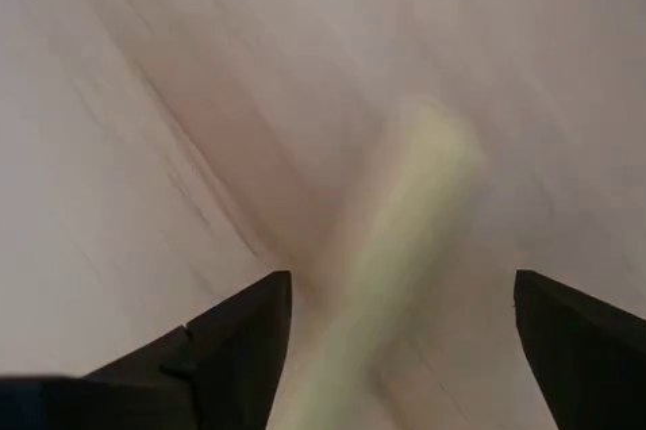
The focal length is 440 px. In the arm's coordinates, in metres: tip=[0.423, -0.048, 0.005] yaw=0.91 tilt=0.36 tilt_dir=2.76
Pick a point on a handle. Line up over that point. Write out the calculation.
Handle: at (387, 268)
Spot straight below the gripper: (406, 287)
Error right in the picture ≈ -0.005 m
Error up in the picture ≈ 0.005 m
Picture right, in the arm's axes = (cos(yaw), sin(yaw)) = (cos(0.91), sin(0.91)) = (0.614, 0.790)
Picture up, in the arm's axes = (-sin(yaw), cos(yaw)) = (-0.790, 0.614)
Move = error right * picture right + error up * picture up = -0.005 * (0.614, 0.790) + 0.005 * (-0.790, 0.614) = (-0.007, -0.001) m
Target = tip + move = (0.423, -0.048) + (-0.007, -0.001) = (0.416, -0.049) m
Distance to move = sqrt((-0.007)^2 + (-0.001)^2) = 0.007 m
Lined up before the move (within 0.02 m)? 0.007 < 0.02, so yes
